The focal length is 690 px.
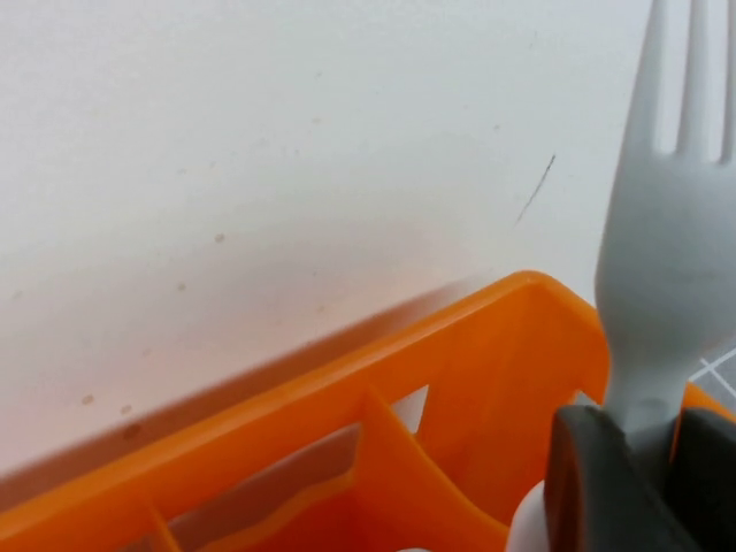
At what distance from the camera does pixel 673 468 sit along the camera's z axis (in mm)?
108

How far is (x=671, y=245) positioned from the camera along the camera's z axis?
0.102m

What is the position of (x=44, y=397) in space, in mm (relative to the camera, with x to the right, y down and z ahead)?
(-88, 31, 192)

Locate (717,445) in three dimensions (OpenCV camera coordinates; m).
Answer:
(0.049, 0.022, 0.097)

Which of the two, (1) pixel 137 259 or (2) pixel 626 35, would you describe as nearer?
(1) pixel 137 259

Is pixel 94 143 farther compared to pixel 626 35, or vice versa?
pixel 626 35

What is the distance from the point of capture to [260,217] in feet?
0.645

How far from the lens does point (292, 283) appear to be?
0.725 ft

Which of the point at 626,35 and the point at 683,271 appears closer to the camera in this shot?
the point at 683,271

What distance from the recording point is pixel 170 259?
189 millimetres

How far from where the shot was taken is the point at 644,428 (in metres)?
0.107

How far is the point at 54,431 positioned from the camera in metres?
0.199

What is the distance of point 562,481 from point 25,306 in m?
0.135

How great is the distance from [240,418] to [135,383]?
0.043 meters

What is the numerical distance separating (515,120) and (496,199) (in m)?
0.032

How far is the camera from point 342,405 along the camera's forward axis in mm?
206

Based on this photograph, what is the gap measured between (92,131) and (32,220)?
26 millimetres
